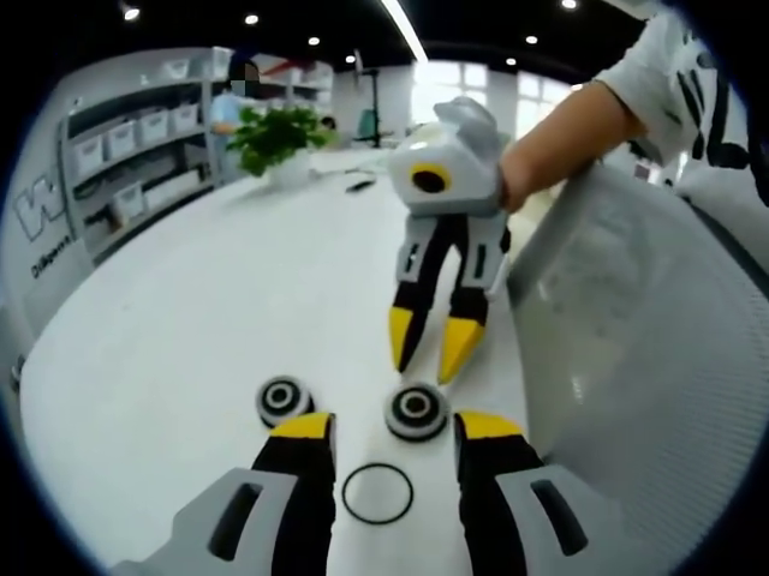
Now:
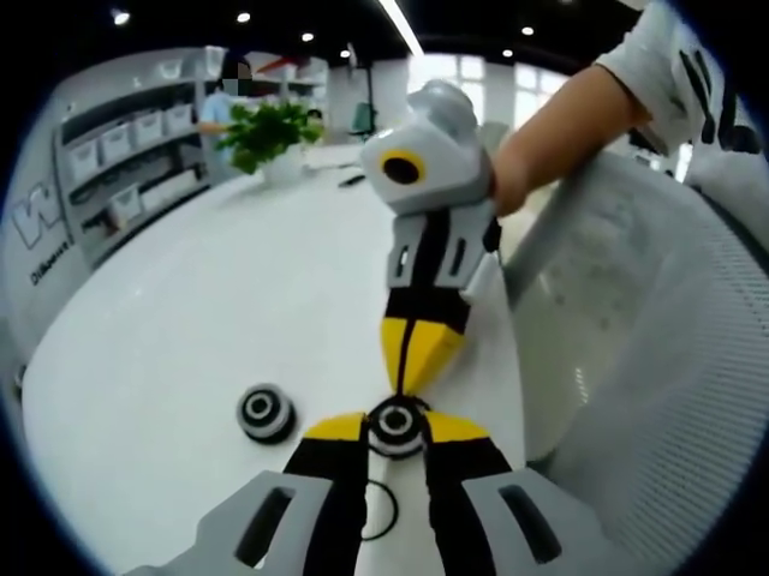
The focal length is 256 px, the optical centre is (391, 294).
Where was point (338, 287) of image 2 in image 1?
[350, 287]
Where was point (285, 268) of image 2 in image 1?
[297, 268]
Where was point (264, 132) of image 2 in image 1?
[274, 135]
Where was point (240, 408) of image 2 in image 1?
[260, 398]
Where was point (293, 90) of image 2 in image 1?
[298, 94]
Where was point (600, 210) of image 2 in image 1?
[597, 220]
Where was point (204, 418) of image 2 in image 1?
[219, 409]
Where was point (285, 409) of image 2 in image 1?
[305, 399]
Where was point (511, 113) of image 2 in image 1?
[513, 121]
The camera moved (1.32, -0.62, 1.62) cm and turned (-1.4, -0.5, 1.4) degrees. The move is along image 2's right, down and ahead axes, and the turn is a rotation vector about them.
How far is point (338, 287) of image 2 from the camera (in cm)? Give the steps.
In image 1: (350, 287)
Lens distortion: small
With the camera's turn undone = (350, 287) rotated by (1.4, 0.5, -1.4) degrees = (352, 282)
Parallax in x = 352 − 338 = 14 px
Pixels from centre = 352 − 391 = -39 px
Depth = (focal length × move right − pixels from centre × move ahead) ÷ parallax = (256 × 1.32 − (-39) × 1.62) ÷ 14 = (337.92 − (-63.18)) ÷ 14 = 401.1 ÷ 14 = 28.7 cm
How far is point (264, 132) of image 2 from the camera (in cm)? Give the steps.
In image 1: (274, 135)
Lens distortion: too large to triangulate
Estimated depth ≈ 57.3 cm
